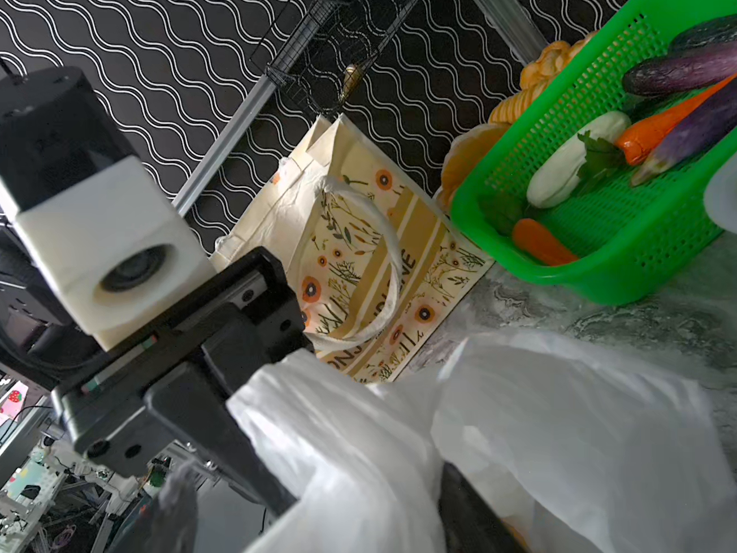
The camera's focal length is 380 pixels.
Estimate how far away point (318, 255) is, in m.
0.446
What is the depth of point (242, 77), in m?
0.656
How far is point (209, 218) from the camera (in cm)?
71.3
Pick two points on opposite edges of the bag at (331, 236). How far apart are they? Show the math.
Physical span ≈ 32.8 cm
Edge pixels: (269, 182), (436, 327)
Span in the image = √((436 - 269)² + (327 - 182)²) = 221 px
